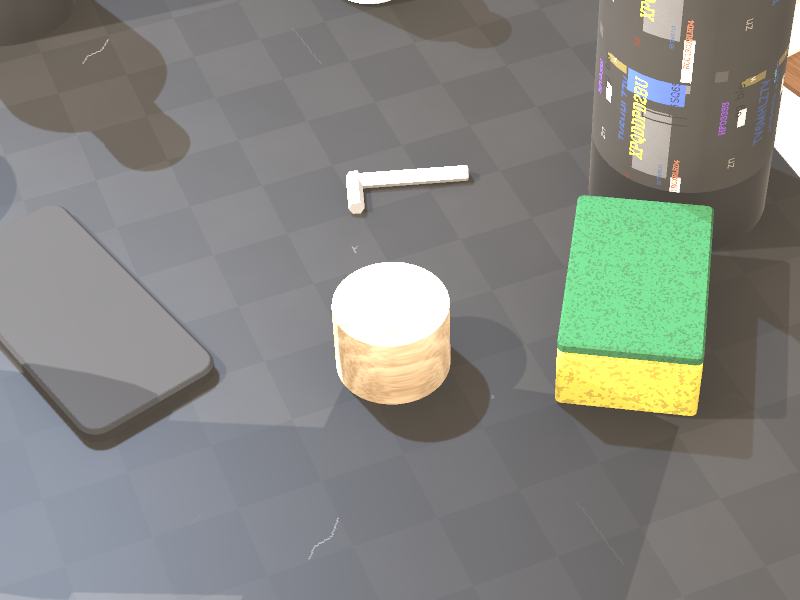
Question: The phone near (90, 328) is how far from the camera, in centimeters?
Answer: 85.6 centimeters

Question: Camera distance of the point at (66, 283), in centimeters?
Answer: 87.7 centimeters

Question: Checking: how far is the phone near (90, 328) from the hex key near (398, 179), in centimeters?
Answer: 17.6 centimeters

Question: Estimate how far the point at (175, 440) lies from the sponge near (635, 306) in the physical scene. Use centimeters.
Answer: 21.3 centimeters

Question: Quick one: depth of the cylinder near (391, 332), in centimeters?
Answer: 80.7 centimeters

Question: Quick one: depth of the hex key near (398, 179), in centimeters?
Answer: 92.7 centimeters

Question: Distance of the cylinder near (391, 332) relative to the point at (128, 271), in centimeters?
Answer: 15.1 centimeters

